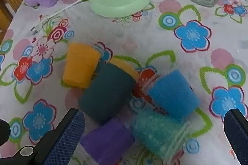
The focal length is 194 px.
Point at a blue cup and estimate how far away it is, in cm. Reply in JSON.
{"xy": [174, 93], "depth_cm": 29.9}
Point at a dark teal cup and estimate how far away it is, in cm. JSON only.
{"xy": [106, 91], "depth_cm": 31.0}
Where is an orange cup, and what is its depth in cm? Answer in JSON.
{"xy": [80, 65], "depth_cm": 33.9}
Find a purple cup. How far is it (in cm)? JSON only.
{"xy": [108, 141], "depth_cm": 25.8}
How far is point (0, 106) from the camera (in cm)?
34.2
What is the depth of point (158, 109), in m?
0.345
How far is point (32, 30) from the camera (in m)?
0.461
